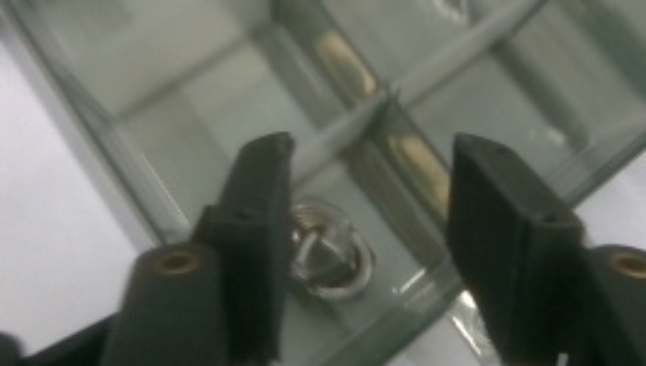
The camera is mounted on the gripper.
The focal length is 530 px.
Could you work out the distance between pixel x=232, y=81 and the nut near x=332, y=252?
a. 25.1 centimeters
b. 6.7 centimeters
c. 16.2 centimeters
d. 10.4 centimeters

b. 6.7 centimeters

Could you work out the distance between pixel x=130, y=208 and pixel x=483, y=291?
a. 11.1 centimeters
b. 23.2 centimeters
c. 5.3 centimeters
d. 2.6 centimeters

a. 11.1 centimeters

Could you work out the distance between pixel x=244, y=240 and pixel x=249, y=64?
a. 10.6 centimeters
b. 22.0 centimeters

a. 10.6 centimeters

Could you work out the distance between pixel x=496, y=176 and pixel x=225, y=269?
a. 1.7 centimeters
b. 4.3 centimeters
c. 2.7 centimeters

b. 4.3 centimeters

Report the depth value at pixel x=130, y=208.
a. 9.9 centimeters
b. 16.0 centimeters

b. 16.0 centimeters

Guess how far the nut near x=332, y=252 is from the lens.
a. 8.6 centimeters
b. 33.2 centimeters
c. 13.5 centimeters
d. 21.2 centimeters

c. 13.5 centimeters

